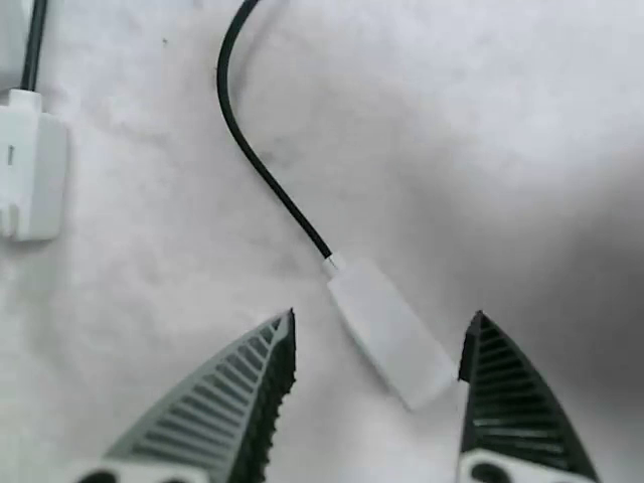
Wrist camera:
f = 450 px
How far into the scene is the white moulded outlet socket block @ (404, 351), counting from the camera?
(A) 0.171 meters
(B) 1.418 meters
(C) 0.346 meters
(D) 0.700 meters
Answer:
(A) 0.171 meters
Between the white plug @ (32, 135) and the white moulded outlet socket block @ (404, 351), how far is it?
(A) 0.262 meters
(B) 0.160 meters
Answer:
(B) 0.160 meters
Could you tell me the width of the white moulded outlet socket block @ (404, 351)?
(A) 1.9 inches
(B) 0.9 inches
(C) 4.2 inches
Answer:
(B) 0.9 inches
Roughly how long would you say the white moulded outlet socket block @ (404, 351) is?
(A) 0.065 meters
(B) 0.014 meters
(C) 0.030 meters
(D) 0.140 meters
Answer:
(A) 0.065 meters
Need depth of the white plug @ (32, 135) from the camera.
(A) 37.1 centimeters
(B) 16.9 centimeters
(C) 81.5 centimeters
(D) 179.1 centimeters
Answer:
(B) 16.9 centimeters
